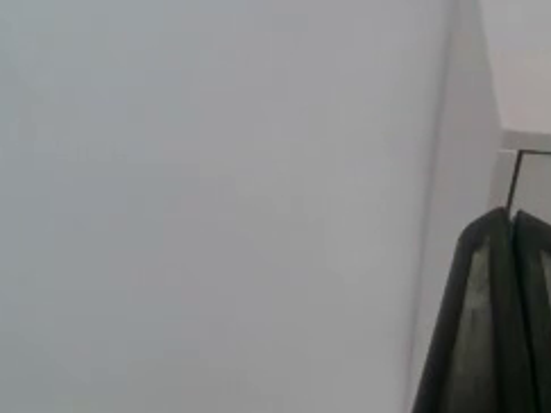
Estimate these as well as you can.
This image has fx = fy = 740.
**which one closer to camera, the surface at (221, 241) or the surface at (291, 398)?**
surface at (221, 241)

**which one closer to camera, the surface at (252, 96) or the surface at (241, 386)?**
surface at (252, 96)

**which one closer to camera, the surface at (198, 218) or the surface at (248, 60)?**
surface at (248, 60)

**How far is the surface at (51, 89) from where the picture was taken in inches?**
22.1

**How far does the surface at (51, 89) sit from the surface at (241, 386) in inches?**
13.1

**Between the surface at (198, 218) and the surface at (221, 241), what's the distance in inches?**
1.1

